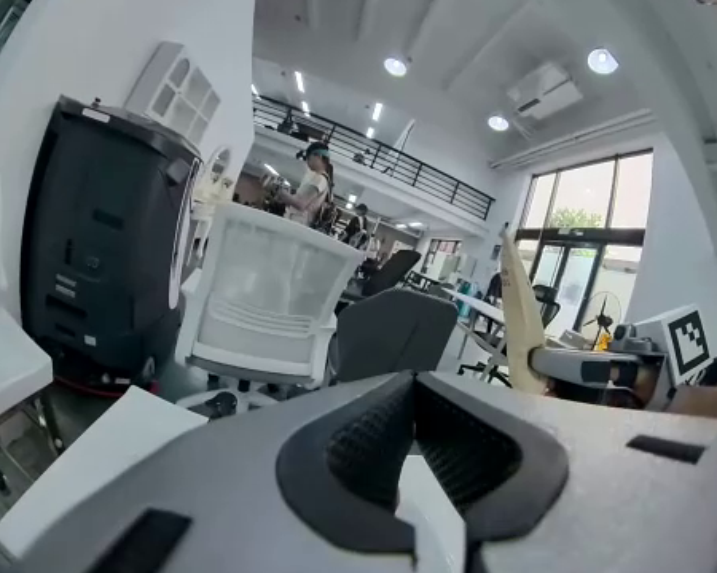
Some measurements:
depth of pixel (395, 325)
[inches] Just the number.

30.2

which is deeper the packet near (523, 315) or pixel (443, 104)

pixel (443, 104)

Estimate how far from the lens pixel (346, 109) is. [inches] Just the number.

196.0

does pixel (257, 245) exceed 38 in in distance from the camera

No

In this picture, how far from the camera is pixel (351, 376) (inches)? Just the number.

33.0

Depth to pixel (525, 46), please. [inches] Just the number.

87.1

